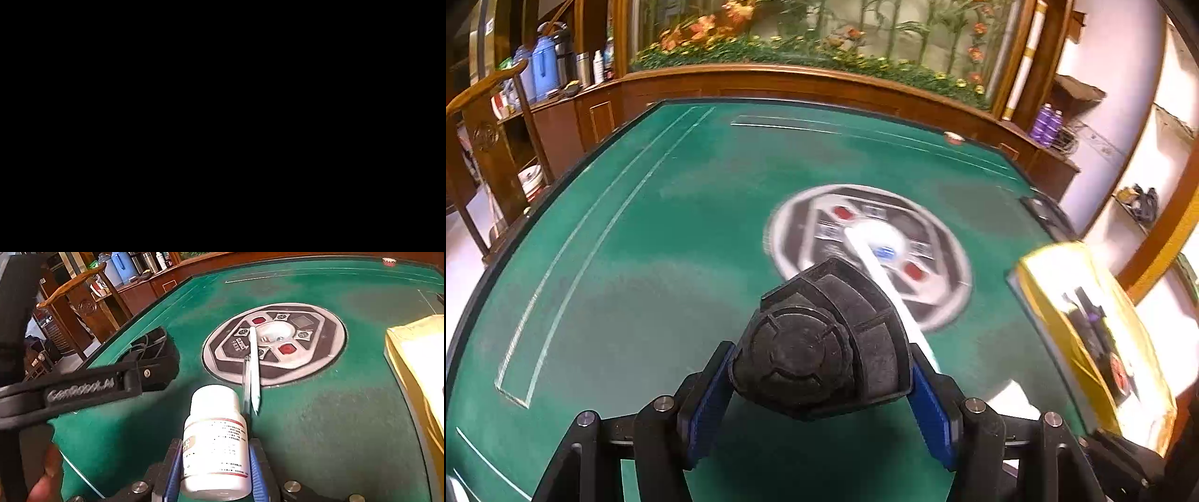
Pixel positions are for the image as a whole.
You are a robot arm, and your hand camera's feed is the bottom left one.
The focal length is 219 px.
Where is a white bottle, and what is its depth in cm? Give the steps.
Location: (217, 442)
Endpoints: (182, 442), (248, 442)
Apparent span = 248 - 182 = 66 px
Actual span ≈ 3.4 cm
Depth = focal length × actual span / apparent span = 219 × 3.4 / 66 = 11.3 cm
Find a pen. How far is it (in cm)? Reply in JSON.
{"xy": [252, 372], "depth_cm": 21.9}
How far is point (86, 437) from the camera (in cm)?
24.6
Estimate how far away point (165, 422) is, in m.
0.218
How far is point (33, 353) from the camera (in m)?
2.253
